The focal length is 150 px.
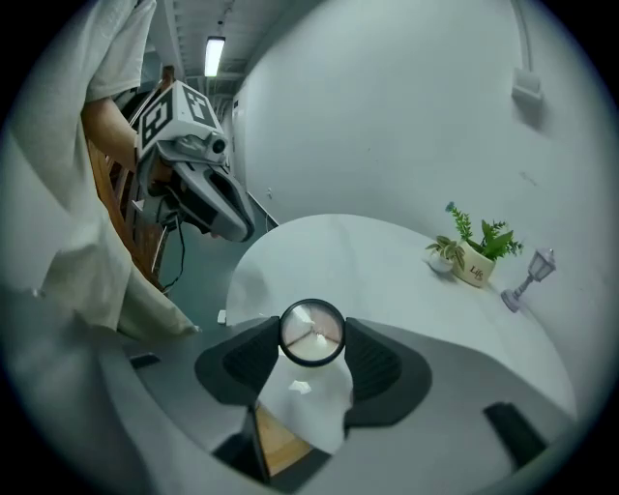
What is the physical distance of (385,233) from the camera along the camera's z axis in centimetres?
40.4

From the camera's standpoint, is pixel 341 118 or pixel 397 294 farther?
pixel 341 118

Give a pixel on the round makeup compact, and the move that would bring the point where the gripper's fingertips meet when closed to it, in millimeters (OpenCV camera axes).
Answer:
[312, 333], offset (7, 8, -11)

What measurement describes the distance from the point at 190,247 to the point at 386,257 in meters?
1.854

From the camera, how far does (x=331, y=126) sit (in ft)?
2.219

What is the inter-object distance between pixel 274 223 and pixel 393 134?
1.577m

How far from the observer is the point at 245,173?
91.62 inches

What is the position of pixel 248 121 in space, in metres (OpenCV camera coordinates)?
(-0.949, -1.852, 1.652)

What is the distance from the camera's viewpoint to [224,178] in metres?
0.162

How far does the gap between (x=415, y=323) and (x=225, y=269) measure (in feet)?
4.563

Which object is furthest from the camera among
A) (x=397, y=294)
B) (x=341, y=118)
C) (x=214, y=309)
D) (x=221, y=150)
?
(x=214, y=309)

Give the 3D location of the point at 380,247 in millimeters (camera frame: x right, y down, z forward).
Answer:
(169, 0, 344)

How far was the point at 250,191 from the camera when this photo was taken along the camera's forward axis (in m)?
2.292

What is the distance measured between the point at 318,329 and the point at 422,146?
2.085 feet

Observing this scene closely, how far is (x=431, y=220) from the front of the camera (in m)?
0.442

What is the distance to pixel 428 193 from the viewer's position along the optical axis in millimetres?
424

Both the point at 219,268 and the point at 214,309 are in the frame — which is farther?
the point at 219,268

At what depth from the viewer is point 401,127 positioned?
41.2cm
